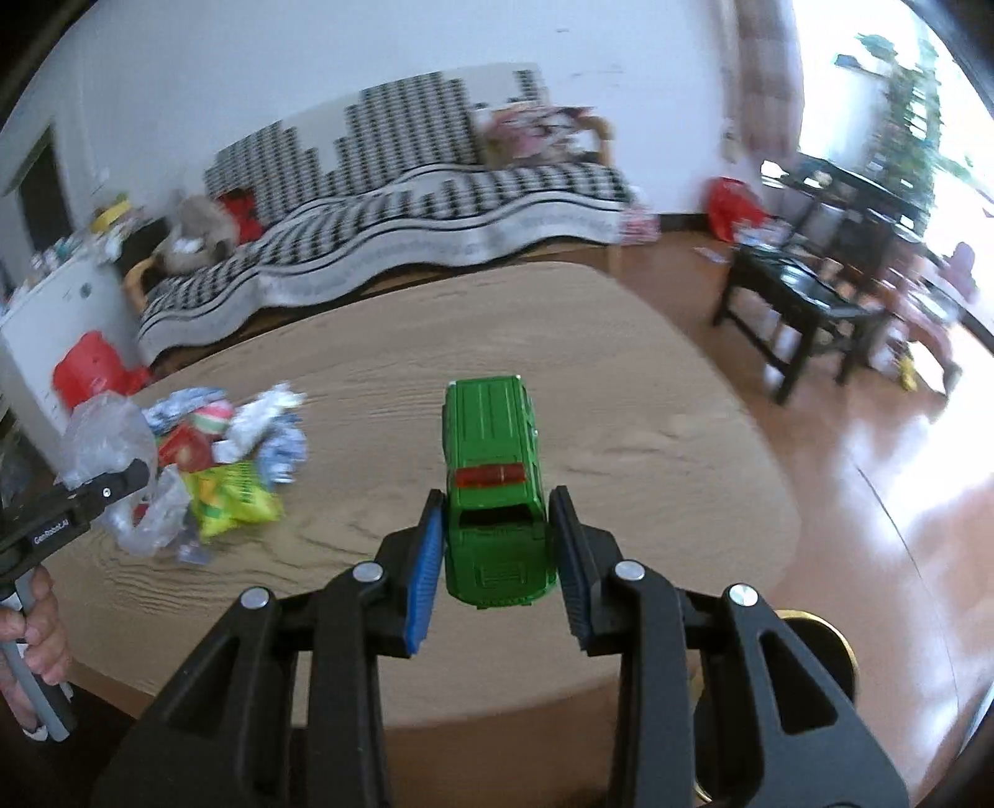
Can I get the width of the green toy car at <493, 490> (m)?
about 0.029 metres
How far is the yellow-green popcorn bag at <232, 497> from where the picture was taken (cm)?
about 24.1 centimetres
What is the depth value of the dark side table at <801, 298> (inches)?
about 28.3 inches
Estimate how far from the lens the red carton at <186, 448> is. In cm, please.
about 27.9 centimetres
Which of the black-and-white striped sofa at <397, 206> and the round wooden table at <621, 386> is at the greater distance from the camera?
the black-and-white striped sofa
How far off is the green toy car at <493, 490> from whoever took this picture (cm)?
about 11.0 centimetres
